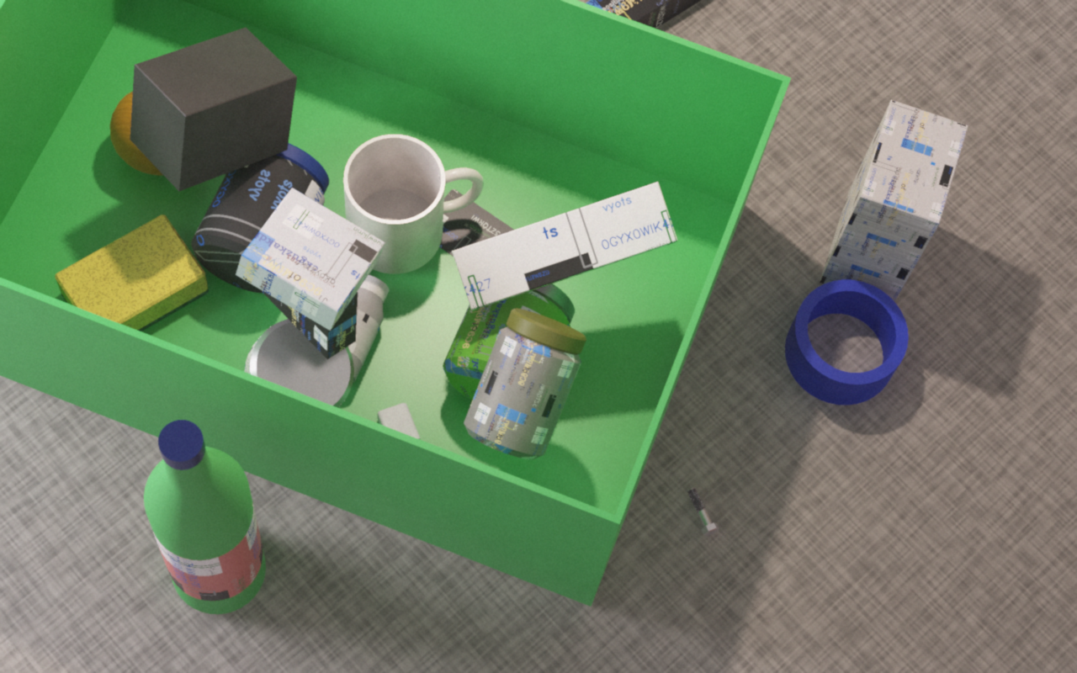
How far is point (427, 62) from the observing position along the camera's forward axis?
67.10 inches

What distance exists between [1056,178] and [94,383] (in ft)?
2.880

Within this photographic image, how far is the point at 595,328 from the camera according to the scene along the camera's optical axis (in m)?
1.666

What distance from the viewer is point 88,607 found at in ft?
5.060

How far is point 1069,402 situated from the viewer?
5.486ft

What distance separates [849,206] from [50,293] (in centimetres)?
68.8

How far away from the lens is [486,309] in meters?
1.578

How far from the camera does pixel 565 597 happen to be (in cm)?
157.2

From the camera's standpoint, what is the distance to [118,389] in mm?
1529

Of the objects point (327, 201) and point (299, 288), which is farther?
point (327, 201)

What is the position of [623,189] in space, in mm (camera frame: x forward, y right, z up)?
(1722, 77, 132)

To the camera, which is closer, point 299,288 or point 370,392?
point 299,288

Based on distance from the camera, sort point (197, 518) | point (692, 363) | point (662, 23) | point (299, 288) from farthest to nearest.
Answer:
point (662, 23), point (692, 363), point (299, 288), point (197, 518)

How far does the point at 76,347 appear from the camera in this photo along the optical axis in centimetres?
147.2

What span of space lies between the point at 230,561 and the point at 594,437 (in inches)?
13.64

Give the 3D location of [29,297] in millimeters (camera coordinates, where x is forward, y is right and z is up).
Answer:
(1410, -373, 29)

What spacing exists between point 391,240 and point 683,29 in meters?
0.379

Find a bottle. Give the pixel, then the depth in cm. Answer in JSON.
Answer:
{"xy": [204, 521], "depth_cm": 136.2}

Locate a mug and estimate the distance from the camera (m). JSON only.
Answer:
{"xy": [400, 193], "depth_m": 1.700}
